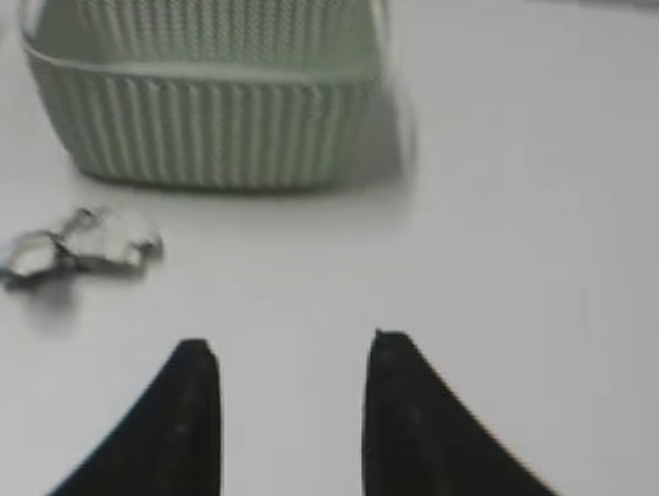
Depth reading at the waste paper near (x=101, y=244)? The camera is 46.1cm from the waste paper near (x=101, y=244).
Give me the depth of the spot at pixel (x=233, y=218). 50.4cm from the camera.
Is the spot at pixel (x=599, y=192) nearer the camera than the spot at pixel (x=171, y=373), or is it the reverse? The closer one is the spot at pixel (x=171, y=373).
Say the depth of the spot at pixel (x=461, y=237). The depth is 51.2cm.
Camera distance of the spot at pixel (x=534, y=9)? Roughly 69.2cm from the viewpoint.
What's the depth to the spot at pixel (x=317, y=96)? Looks like 45.7cm.
